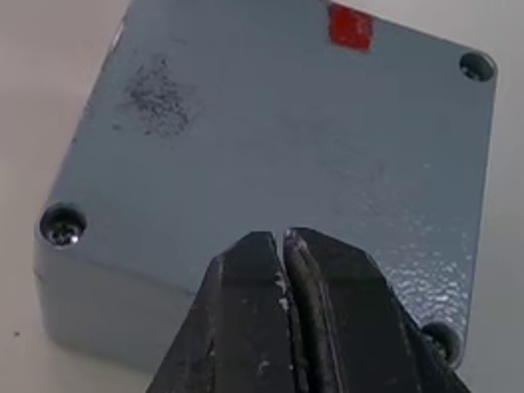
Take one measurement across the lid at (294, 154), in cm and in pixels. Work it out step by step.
Real span: about 7.7 cm
Edges: (83, 113), (482, 191)
Span in the image = sqrt((482 - 83)^2 + (191 - 113)^2) = 407 px
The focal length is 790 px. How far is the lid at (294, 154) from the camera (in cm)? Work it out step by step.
Depth = focal length * real span / span in the image = 790 * 7.7 / 407 = 14.9 cm
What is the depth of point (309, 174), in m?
0.145
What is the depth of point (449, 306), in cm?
13.8
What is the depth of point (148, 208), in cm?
13.8
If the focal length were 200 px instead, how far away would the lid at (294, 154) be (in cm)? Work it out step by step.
Depth = focal length * real span / span in the image = 200 * 7.7 / 407 = 3.8 cm
